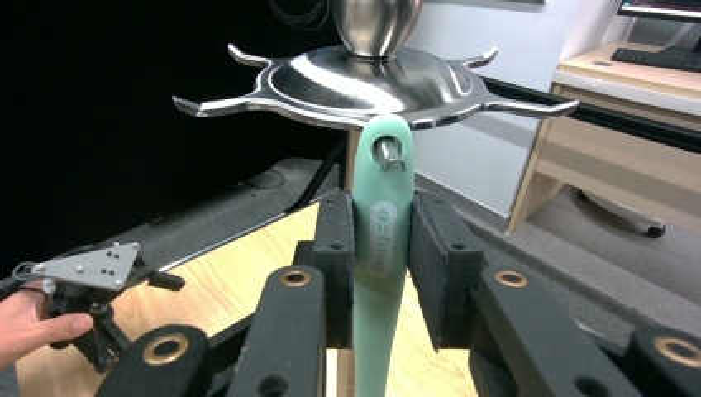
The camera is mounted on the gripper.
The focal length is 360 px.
**Question:** Depth reading at the surface at column 116, row 177 in mm?
**Answer:** 1369 millimetres

**Question:** Of the mint-green utensil handle at column 382, row 248 and the surface at column 88, row 326, which has the smaller depth?
**Answer:** the mint-green utensil handle at column 382, row 248

**Question:** I'm trying to figure out if the surface at column 63, row 293 or the surface at column 435, row 293 is closer to the camera. Which?
**Answer:** the surface at column 435, row 293

